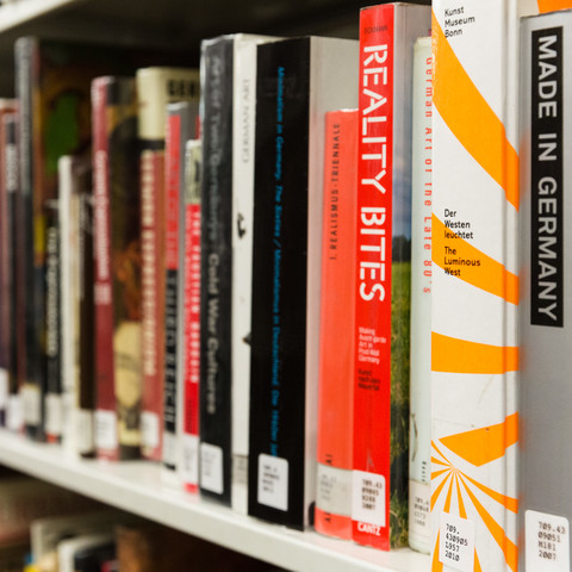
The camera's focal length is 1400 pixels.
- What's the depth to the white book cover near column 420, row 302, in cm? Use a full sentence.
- The distance between the camera and the white book cover near column 420, row 302 comes out to 72.8cm.
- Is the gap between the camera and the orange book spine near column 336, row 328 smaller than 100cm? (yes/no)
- yes
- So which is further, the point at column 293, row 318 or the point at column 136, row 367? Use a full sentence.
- Given the point at column 293, row 318 and the point at column 136, row 367, the farther one from the lens is the point at column 136, row 367.
